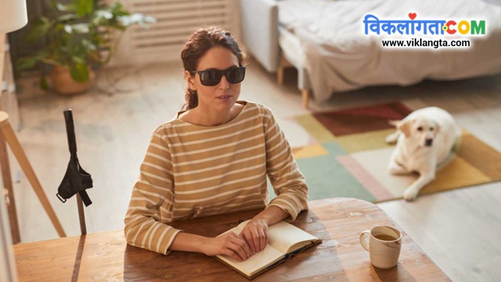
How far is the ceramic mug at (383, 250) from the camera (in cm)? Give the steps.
Edges: (380, 225), (380, 268)
Real size ≈ 10.0 cm
Size in the image = 268 − 225 = 43 px
Focal length ≈ 590 px
Distance from the camera = focal length × real size ÷ size in the image = 590 × 10.0 ÷ 43 = 137.2 cm
